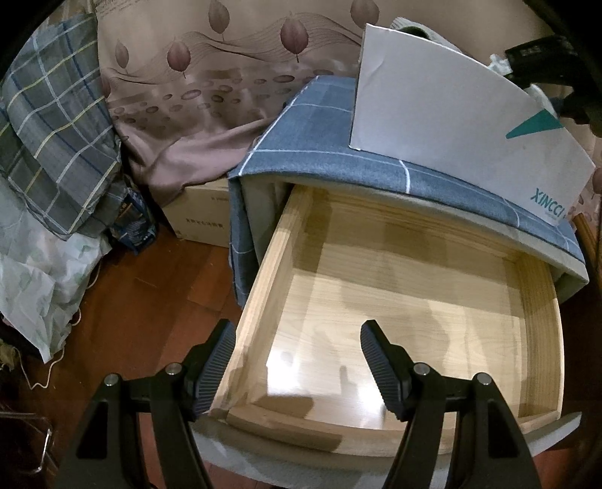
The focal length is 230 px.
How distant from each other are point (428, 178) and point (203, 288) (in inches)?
23.92

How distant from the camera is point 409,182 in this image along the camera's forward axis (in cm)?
15.1

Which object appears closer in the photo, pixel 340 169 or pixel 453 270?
pixel 340 169

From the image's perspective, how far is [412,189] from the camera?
0.495 feet

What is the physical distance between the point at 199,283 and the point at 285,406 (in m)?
0.514

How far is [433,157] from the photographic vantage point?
0.162 m

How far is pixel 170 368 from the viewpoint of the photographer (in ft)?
0.228

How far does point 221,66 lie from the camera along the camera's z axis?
349 millimetres

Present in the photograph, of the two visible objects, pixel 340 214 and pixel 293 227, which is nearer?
pixel 293 227

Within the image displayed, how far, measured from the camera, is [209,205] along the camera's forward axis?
1.723ft

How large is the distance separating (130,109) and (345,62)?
21.99 inches

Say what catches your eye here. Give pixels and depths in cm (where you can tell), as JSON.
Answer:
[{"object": "cardboard box", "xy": [203, 211], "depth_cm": 54.8}, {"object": "red-brown wooden floor", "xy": [143, 309], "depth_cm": 57.0}, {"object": "white box", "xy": [452, 132], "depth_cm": 13.6}, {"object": "wooden drawer", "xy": [406, 309], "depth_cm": 24.8}, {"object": "plaid blanket", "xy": [49, 143]}]

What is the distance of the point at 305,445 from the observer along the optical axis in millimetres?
116

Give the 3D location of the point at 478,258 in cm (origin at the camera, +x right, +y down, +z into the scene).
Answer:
(28.7, -0.1, 28.4)

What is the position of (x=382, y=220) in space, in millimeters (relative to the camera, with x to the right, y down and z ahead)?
(122, -55, 313)

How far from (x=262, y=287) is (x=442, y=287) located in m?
0.234

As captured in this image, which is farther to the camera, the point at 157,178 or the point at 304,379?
the point at 157,178

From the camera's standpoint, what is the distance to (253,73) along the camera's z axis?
1.202ft
